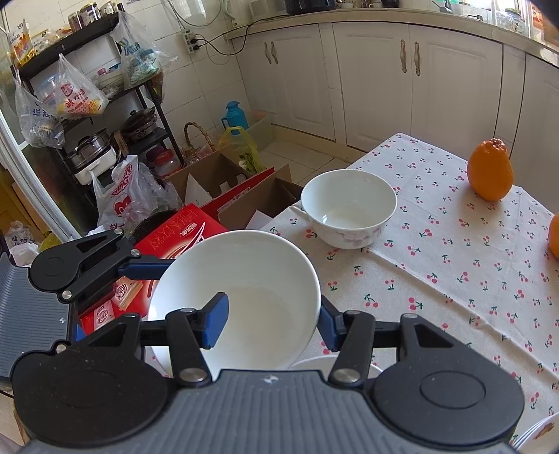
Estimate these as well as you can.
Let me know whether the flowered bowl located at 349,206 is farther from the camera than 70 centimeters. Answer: no
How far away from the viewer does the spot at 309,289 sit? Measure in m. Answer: 0.139 meters
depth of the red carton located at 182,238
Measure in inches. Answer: 23.6 inches
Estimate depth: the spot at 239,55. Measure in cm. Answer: 145.5 centimeters
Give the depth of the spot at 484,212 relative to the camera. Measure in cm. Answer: 28.5 centimeters
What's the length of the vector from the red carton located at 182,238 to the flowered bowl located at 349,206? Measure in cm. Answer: 41.6 centimeters
